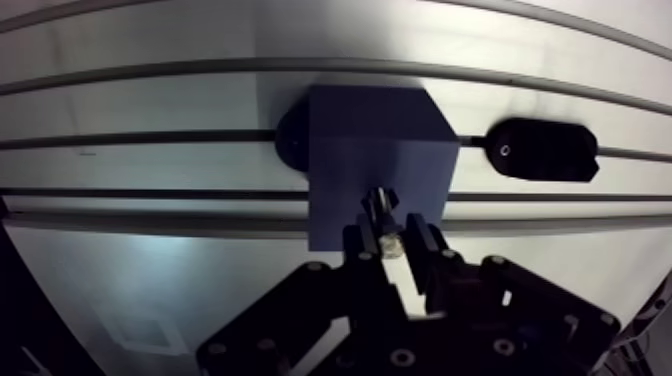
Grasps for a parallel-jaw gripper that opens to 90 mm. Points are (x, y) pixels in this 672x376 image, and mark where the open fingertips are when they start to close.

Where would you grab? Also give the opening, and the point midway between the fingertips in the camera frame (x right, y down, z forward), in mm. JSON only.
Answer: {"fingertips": [[545, 188], [585, 104]], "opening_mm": 77, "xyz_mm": [188, -33, 251]}

